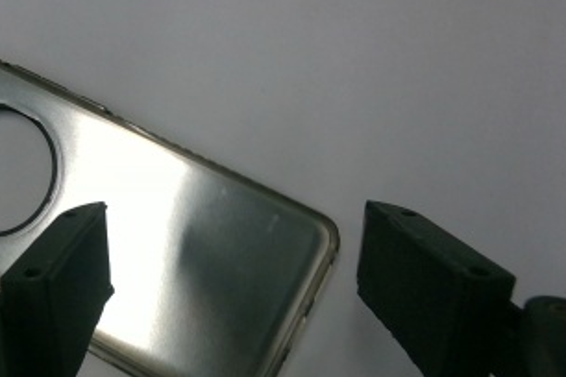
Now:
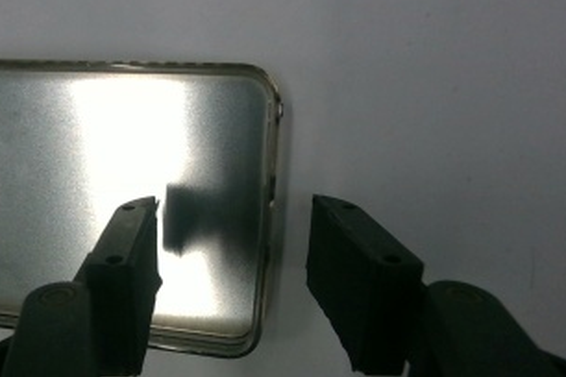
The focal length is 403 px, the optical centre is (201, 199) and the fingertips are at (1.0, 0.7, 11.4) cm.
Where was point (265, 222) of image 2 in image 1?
[290, 331]
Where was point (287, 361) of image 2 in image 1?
out of view
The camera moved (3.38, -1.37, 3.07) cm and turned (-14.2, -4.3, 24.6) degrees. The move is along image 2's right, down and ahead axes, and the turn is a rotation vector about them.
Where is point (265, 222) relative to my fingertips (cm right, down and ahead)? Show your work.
Match in image 1: (290, 331)
Lens distortion: small
With the camera's turn undone = (290, 331) rotated by (14.2, 4.3, -24.6) degrees = (343, 177)
Shift in x = 343 − 265 = 78 px
Pixels from centre = 343 − 201 = 142 px
Depth = (focal length × move right − pixels from centre × move ahead) / shift = (403 × 3.38 − 142 × 3.07) / 78 = (1362.14 − 435.94) / 78 = 926.2 / 78 = 11.9 cm
Right of the camera = (x − centre x) × depth / focal length = (265 − 201) × 11.9 / 403 = 1.9 cm
Down from the camera = (y − centre y) × depth / focal length = (222 − 199) × 11.9 / 403 = 0.7 cm
From the fingertips = (right, down, depth) − fingertips = (1.9, 0.7, 11.9) − (1.0, 0.7, 11.4) = (0.9, 0.0, 0.5) cm
Between the fingers? yes
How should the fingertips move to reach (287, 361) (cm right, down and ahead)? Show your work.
Match in image 1: out of view, so can't triangulate
Estimated depth ≈ 12.1 cm
Right of the camera = (x − centre x) × depth / focal length = (287 − 201) × 12.1 / 403 = 2.6 cm
Down from the camera = (y − centre y) × depth / focal length = (361 − 199) × 12.1 / 403 = 4.9 cm
From the fingertips = (right, down, depth) − fingertips = (2.6, 4.9, 12.1) − (1.0, 0.7, 11.4) = (1.6, 4.2, 0.7) cm
Between the fingers? no
